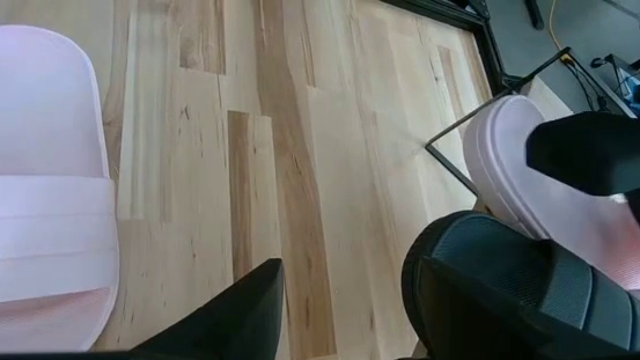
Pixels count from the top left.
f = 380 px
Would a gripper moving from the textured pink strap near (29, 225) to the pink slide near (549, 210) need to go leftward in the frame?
No
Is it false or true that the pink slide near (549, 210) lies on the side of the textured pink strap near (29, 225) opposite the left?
True
